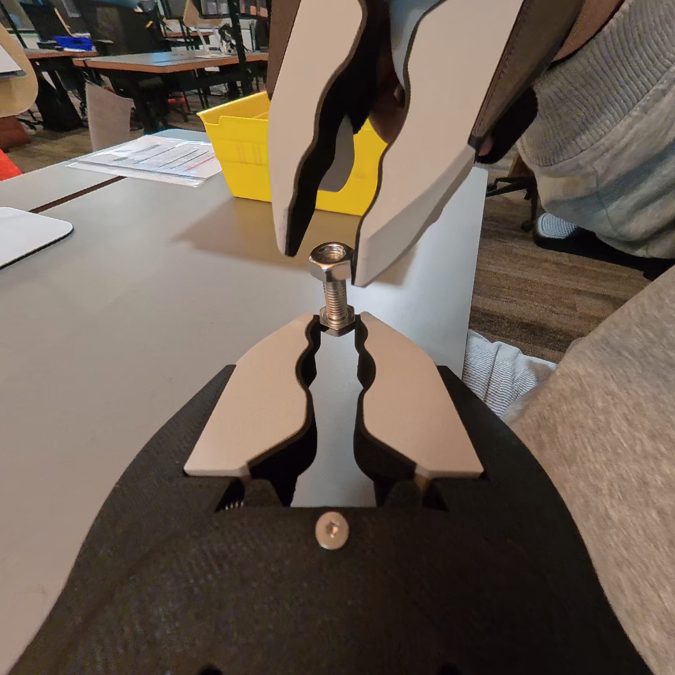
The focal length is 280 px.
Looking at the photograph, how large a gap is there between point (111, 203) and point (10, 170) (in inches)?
106.42

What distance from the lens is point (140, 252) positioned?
1.092ft

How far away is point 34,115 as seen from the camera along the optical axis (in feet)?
12.144

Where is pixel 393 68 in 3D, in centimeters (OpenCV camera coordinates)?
(2.4, -11.7, 12.3)

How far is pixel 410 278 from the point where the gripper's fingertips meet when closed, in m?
0.184

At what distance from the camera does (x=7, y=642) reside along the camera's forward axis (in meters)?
0.123

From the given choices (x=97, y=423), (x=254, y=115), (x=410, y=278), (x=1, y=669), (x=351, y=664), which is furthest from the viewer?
(x=254, y=115)

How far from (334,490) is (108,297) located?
0.919 ft

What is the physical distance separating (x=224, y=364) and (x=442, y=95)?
0.681ft

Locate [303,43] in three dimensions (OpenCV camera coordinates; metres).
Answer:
(-0.012, -0.102, 0.099)

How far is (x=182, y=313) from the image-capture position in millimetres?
263

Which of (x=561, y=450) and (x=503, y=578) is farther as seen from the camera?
(x=561, y=450)

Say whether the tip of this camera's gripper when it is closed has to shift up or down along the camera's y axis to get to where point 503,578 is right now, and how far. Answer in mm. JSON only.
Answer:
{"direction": "down", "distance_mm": 47}

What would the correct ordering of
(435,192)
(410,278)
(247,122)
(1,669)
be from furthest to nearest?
1. (247,122)
2. (410,278)
3. (1,669)
4. (435,192)

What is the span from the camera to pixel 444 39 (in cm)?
8.2

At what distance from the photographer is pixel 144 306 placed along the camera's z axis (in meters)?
0.271

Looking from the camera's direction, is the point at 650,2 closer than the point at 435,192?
No

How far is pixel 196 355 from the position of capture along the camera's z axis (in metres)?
0.230

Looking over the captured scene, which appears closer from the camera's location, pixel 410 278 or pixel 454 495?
pixel 454 495

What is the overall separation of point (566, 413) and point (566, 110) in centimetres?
18.2

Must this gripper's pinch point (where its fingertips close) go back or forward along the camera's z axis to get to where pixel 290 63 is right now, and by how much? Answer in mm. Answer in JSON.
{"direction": "back", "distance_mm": 43}

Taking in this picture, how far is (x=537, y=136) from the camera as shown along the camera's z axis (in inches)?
7.36

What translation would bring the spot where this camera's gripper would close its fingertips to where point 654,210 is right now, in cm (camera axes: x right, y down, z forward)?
(23.5, -8.4, 6.5)

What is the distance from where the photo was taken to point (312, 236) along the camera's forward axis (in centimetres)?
36.0

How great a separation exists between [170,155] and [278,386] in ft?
2.285

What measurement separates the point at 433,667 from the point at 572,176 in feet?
0.912

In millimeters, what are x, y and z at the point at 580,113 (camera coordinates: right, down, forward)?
(142, -131, 166)
